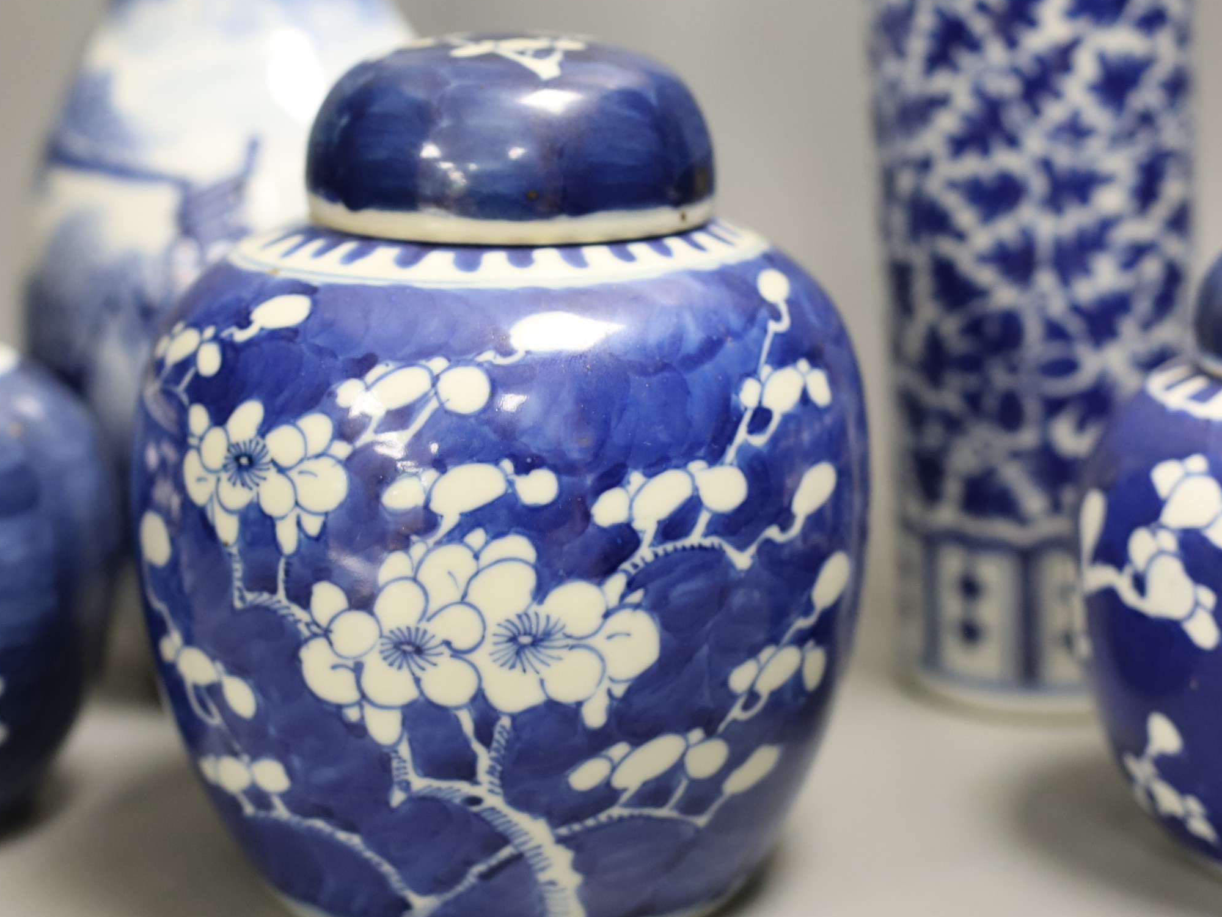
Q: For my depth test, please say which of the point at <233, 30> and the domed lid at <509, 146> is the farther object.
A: Probably the point at <233, 30>.
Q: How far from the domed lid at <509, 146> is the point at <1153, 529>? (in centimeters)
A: The distance is about 17.6 cm.
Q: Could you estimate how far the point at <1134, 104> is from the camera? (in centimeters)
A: About 81.1 cm.
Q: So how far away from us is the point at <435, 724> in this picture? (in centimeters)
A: That's 64.1 cm.
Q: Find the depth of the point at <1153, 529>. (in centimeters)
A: About 68.6 cm.
